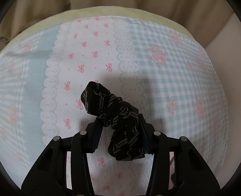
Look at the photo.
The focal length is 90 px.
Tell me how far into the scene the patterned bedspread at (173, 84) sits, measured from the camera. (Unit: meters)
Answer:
0.146m
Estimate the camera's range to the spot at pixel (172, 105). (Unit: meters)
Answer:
0.132m
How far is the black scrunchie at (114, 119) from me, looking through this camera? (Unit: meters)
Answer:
0.101m
